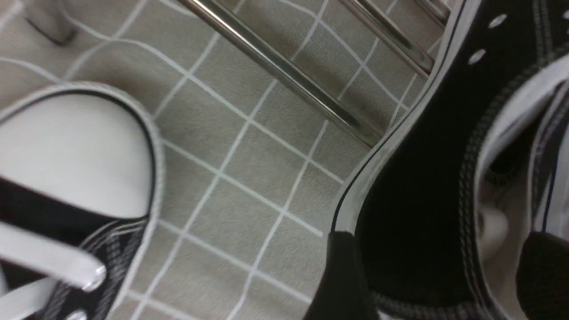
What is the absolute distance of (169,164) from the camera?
0.746 feet

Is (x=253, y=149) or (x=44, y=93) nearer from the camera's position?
(x=44, y=93)

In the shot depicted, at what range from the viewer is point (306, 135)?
0.270 m

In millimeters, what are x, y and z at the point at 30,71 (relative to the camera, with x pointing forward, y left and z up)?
(202, 128, 47)

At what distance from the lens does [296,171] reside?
263mm

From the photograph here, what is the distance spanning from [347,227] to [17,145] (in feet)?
0.531

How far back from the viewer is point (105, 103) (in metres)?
0.212

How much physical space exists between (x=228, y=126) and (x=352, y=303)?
178 millimetres

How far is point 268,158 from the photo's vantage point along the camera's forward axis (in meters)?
0.256

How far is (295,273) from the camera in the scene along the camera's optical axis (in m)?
0.254

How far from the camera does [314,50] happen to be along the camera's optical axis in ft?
0.907

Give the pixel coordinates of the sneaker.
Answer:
[413,178]

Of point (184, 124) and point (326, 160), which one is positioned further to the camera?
point (326, 160)

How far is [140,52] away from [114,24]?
0.064 feet

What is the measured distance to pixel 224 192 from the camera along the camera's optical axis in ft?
0.787

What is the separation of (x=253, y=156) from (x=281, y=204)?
35 millimetres

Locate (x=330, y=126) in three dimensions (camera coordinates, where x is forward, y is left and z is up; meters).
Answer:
(0.280, -0.031, 0.027)
